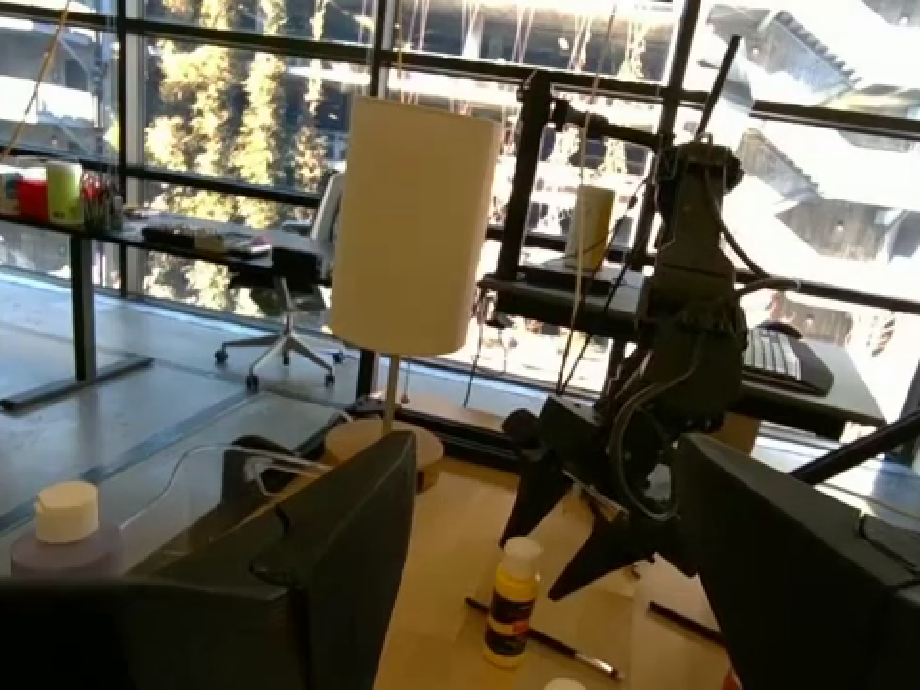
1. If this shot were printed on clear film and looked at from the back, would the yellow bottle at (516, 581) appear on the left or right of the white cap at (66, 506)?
Left.
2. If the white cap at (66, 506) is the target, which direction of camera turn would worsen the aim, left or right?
Right.
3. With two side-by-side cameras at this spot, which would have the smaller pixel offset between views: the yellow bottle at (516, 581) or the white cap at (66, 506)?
The yellow bottle.
